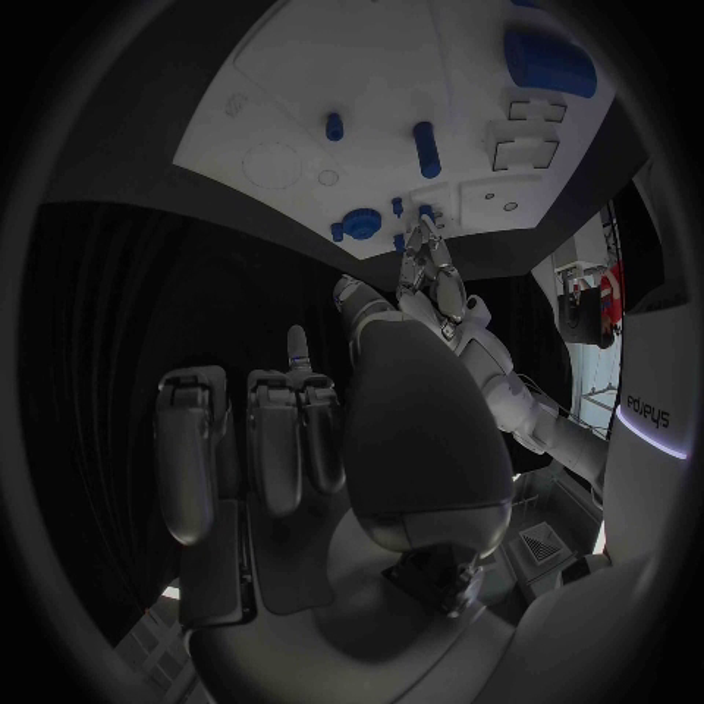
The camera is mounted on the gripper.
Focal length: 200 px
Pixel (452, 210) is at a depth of 24.4 cm.
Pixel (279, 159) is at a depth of 15.2 cm.
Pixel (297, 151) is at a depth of 14.8 cm.
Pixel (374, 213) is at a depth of 25.8 cm.
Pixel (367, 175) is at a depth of 17.3 cm.
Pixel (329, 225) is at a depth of 28.7 cm.
